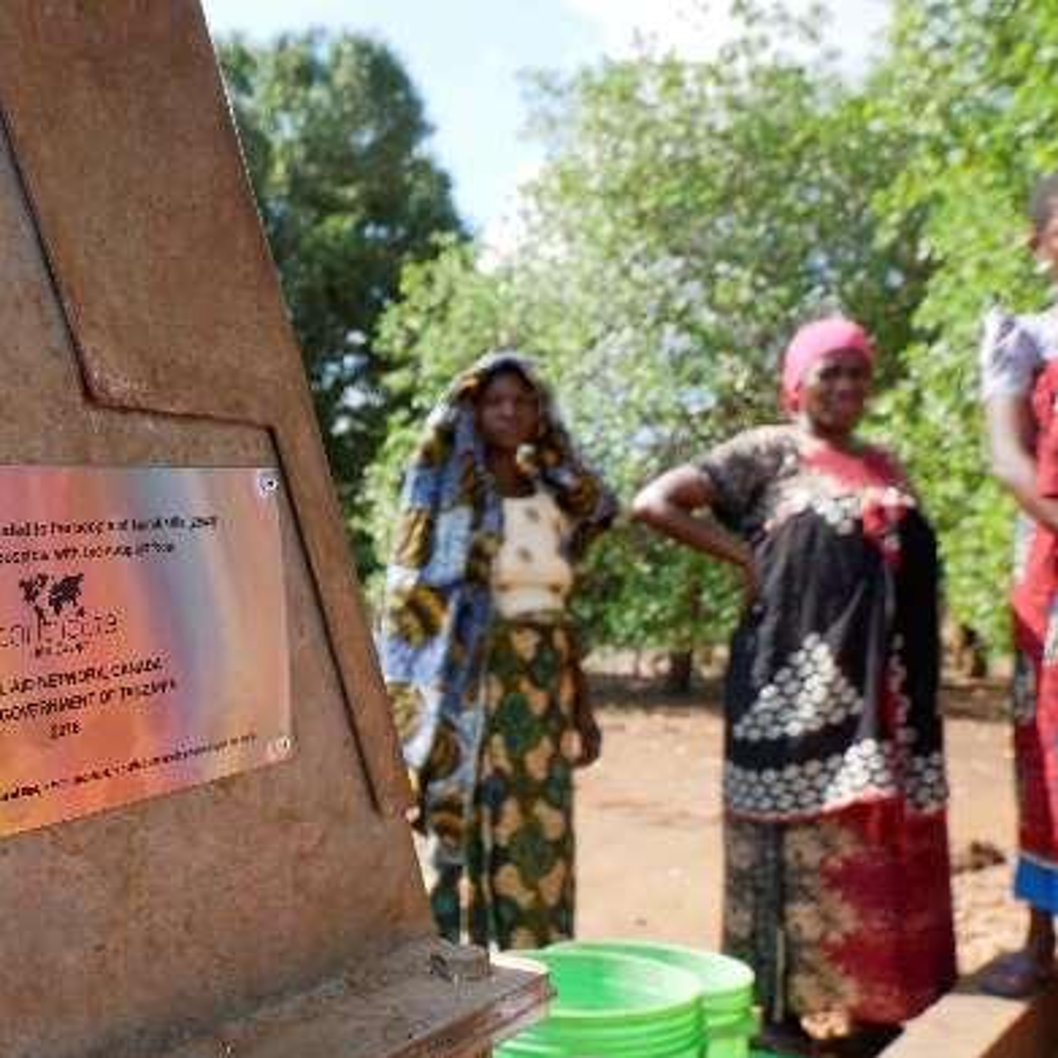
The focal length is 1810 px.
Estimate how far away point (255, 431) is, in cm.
221.0
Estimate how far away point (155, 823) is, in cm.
207.6
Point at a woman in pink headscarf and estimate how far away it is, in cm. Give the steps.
Position in the image: (829, 704)
Edge pixels: (796, 336), (856, 1035)
Span in the image = √((856 − 796)² + (1035 − 336)²) = 702 px
Physical span ≈ 151.6 cm
Distance = focal length × physical span / span in the image = 1810 × 151.6 / 702 = 390.9 cm
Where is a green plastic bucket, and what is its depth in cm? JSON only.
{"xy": [715, 1024], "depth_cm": 316.3}
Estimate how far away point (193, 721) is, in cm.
210.8
